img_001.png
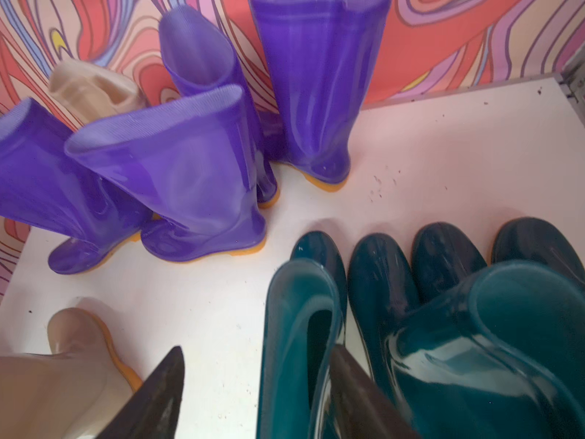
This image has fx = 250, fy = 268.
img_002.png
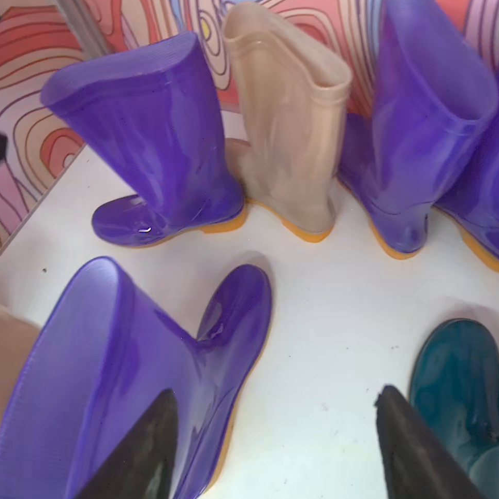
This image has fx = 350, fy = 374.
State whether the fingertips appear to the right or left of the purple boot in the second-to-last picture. right
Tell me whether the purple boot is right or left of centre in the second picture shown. right
